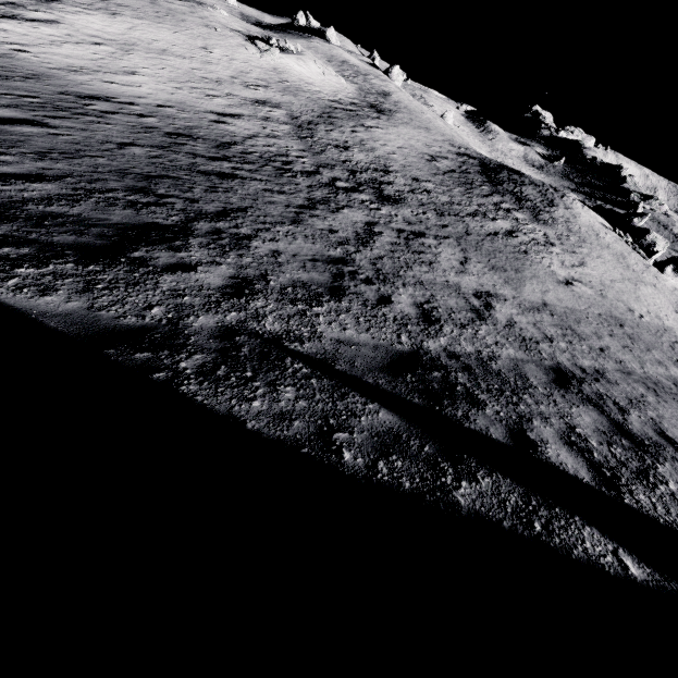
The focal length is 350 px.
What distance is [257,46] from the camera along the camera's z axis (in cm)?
3204

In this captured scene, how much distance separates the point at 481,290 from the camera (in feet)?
36.3

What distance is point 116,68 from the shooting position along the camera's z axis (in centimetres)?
1960

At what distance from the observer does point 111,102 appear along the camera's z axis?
1534 centimetres

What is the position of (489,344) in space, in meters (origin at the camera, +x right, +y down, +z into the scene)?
(3.32, 0.11, 7.68)

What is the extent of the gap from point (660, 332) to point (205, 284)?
59.5ft

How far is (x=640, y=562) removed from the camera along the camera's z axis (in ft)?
10.5

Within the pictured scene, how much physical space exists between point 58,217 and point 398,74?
77202 millimetres

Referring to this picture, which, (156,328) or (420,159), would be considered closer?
(156,328)

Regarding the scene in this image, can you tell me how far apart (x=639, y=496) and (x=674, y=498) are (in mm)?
776

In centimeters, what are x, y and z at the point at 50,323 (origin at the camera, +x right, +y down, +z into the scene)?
(-320, -17, 388)

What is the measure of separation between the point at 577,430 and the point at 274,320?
4.97 m

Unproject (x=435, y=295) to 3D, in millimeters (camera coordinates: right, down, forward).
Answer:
(2556, -1158, 9183)

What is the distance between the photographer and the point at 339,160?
2019 cm

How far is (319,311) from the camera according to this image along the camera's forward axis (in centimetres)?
626

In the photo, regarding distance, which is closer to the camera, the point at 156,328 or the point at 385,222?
the point at 156,328

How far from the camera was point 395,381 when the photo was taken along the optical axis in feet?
16.3

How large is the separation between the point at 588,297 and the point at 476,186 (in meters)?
13.9

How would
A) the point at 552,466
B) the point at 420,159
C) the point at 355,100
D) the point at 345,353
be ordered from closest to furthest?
the point at 552,466
the point at 345,353
the point at 420,159
the point at 355,100

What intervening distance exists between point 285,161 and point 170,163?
6585mm

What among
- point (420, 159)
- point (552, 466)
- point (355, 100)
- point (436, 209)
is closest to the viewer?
point (552, 466)

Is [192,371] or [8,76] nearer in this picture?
[192,371]

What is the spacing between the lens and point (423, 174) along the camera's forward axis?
23.9 meters
